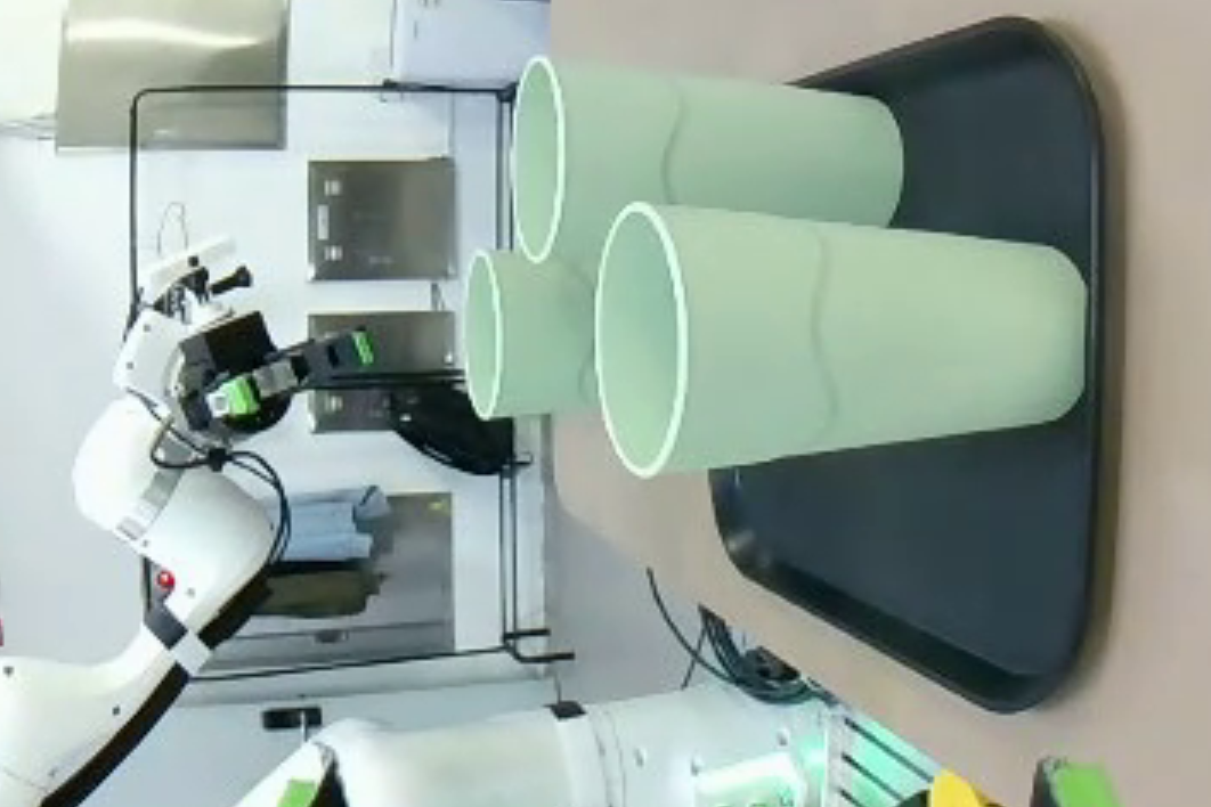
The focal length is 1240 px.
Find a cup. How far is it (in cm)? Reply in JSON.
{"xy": [754, 336], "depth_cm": 36.0}
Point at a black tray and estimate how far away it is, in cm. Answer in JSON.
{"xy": [945, 548], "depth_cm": 51.5}
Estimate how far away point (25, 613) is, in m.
3.807
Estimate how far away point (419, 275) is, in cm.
419.8
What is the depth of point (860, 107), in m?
0.526
